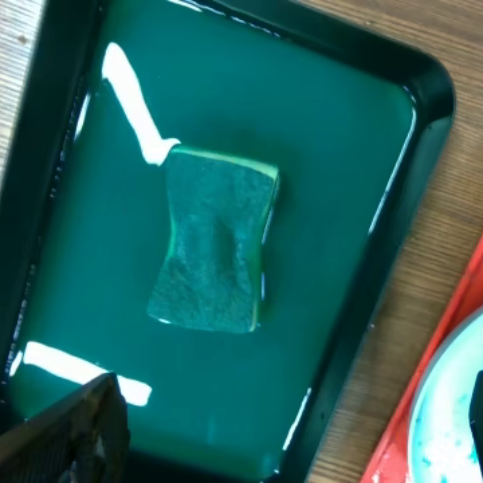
[request] Of the two sideways gaps around the dark green tray at (326, 160), is the gap to the left border the smaller one?
[reply] No.
[request] Sideways bump of the sponge at (216, 240) with the gripper: leading edge is right or left, camera view?
[reply] Left.
[request] With columns numbered from the right edge, is the column shift that would bring the dark green tray at (326, 160) to the centre negative or positive?
[reply] Positive.
